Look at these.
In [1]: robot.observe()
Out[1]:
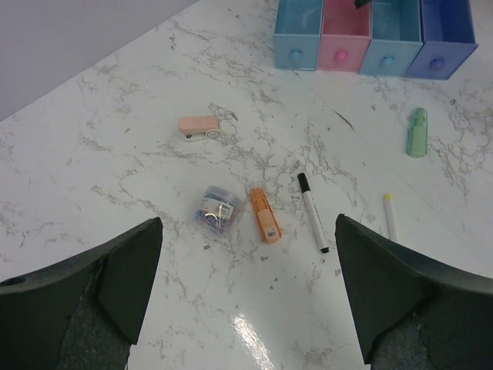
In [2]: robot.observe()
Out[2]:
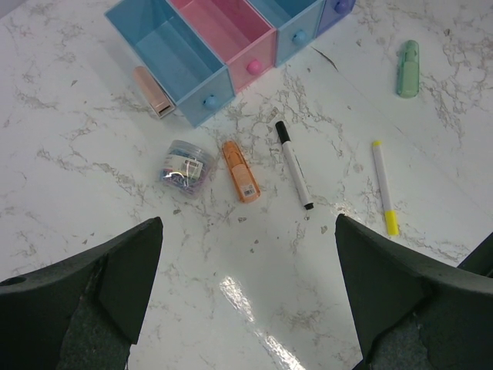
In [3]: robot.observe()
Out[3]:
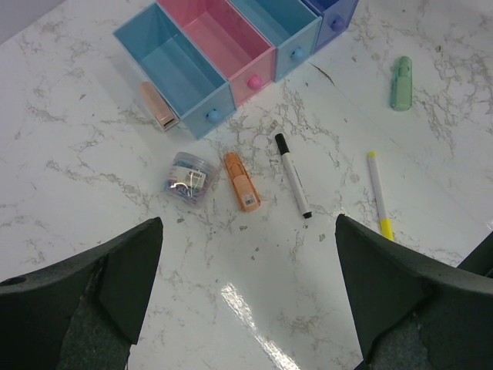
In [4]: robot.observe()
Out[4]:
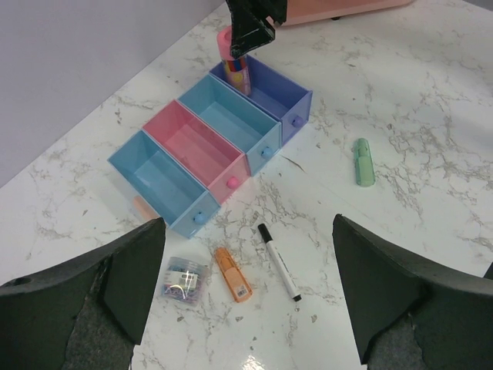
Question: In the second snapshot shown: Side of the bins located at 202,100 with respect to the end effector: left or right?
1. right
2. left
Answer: 2.

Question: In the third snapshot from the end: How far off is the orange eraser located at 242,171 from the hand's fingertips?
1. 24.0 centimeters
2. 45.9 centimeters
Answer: 1.

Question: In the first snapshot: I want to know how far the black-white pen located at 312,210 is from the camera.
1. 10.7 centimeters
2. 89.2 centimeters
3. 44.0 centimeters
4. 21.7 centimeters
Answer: 3.

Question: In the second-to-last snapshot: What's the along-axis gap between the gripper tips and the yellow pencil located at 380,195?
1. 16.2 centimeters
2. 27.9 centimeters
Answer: 1.

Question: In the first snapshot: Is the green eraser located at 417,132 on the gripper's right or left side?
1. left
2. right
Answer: 2.

